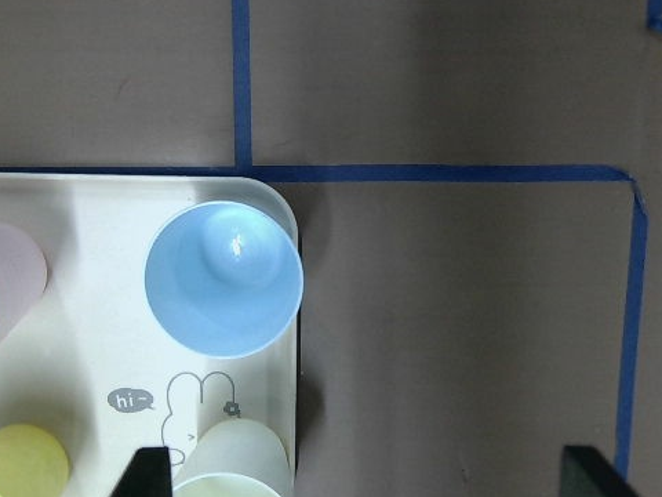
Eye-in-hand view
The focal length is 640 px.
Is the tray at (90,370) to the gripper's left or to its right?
Left, as far as I can tell.
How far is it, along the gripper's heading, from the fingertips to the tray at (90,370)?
23.1 cm or so.
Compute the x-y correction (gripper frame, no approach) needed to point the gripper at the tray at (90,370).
You'd move 15.8 cm left and 5.7 cm down.
